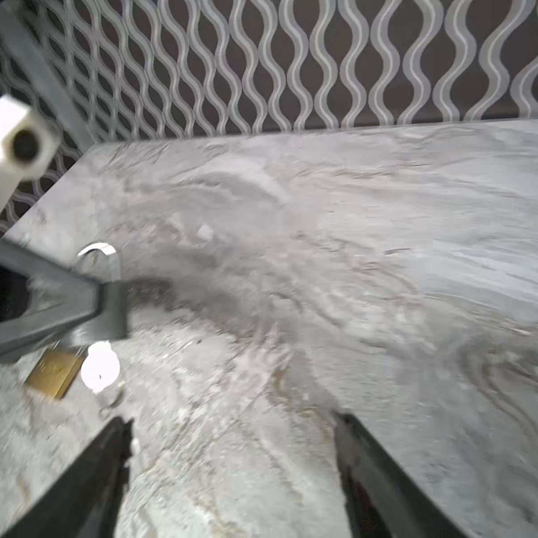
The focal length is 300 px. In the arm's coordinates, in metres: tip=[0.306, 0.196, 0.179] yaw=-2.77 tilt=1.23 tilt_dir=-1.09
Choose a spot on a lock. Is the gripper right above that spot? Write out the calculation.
Lock: pixel (54, 372)
Where the gripper would land: (298, 502)
Error right in the picture: about -0.252 m
Error up in the picture: about 0.119 m
Picture right, in the arm's axes = (cos(yaw), sin(yaw)) = (cos(-2.77), sin(-2.77)) = (-0.932, -0.363)
Picture up, in the arm's axes = (-sin(yaw), cos(yaw)) = (0.363, -0.932)
Move = error right * picture right + error up * picture up = -0.252 * (-0.932, -0.363) + 0.119 * (0.363, -0.932) = (0.278, -0.019) m
Target = tip + move = (0.306, 0.196) + (0.278, -0.019) = (0.584, 0.177) m
Distance to move = sqrt(0.278^2 + (-0.019)^2) = 0.279 m
Lined up (within 0.02 m)? 0.279 >= 0.02, so no
